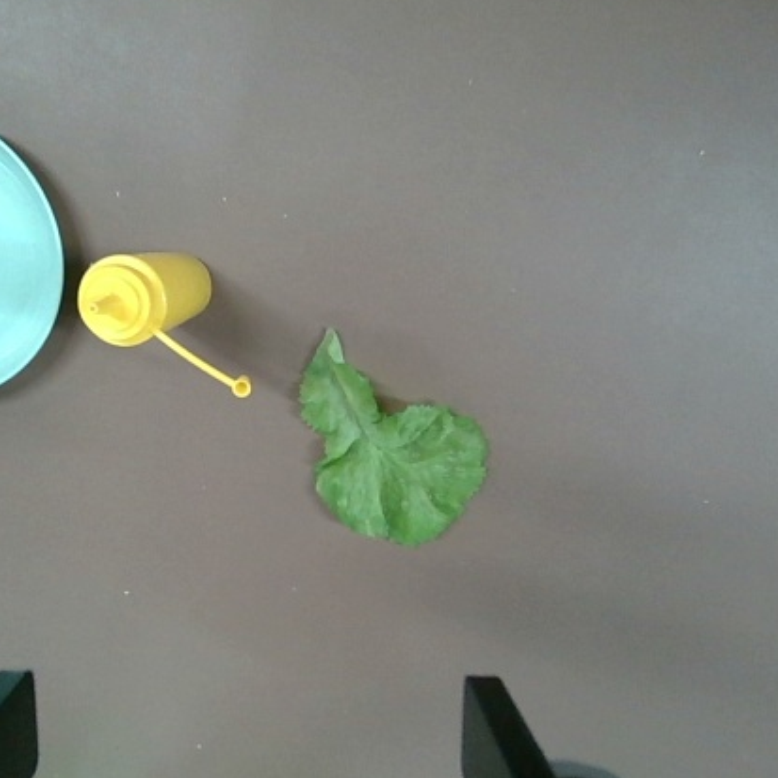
Q: In the camera image, is it false that the yellow squeeze bottle located at (134, 296) isn't on the green lettuce leaf's left?
A: yes
Q: To crop this photo so the green lettuce leaf stays in but the yellow squeeze bottle located at (134, 296) is cut off, which side should I trim from, right or left?
A: left
